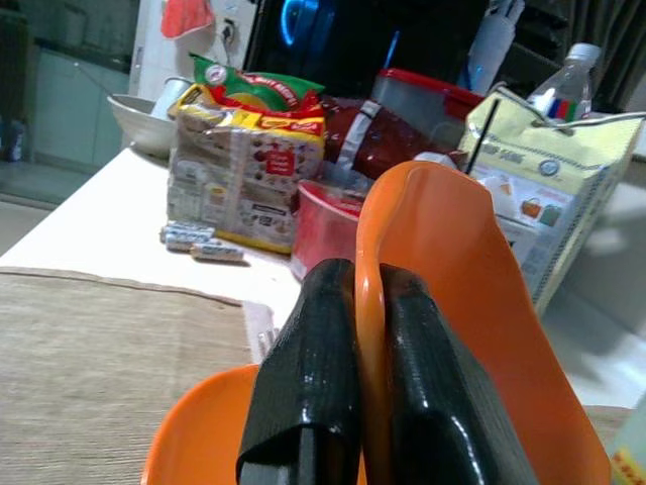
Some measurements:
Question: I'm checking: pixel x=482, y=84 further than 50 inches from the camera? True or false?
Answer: false

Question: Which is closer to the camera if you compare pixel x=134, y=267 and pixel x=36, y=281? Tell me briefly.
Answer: It's pixel x=36, y=281.

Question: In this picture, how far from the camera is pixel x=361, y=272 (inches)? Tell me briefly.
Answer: Its depth is about 2.9 inches.

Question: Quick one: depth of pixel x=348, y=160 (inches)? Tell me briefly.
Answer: 17.8 inches or so.

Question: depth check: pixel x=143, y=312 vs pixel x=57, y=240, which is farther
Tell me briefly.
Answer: Pixel x=57, y=240 sits farther back.

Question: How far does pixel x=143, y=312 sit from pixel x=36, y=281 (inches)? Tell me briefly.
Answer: It's about 2.8 inches.

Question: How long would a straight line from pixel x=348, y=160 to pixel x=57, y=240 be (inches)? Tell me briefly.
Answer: Just about 11.2 inches.

